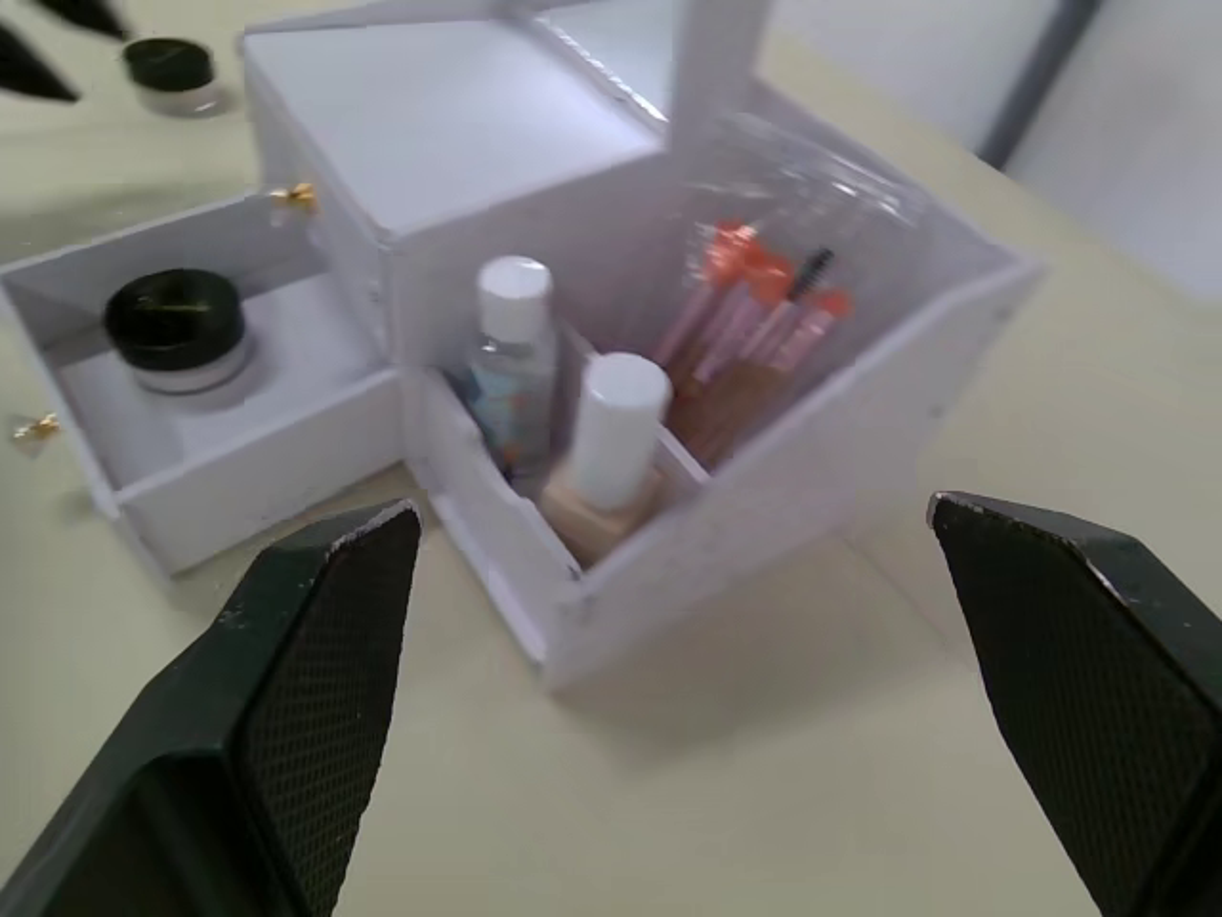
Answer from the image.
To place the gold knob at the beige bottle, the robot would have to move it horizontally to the right in the image.
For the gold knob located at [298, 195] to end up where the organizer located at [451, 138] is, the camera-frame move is 2.4 inches right, 0.7 inches up and 0.4 inches back.
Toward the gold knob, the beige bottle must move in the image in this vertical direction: up.
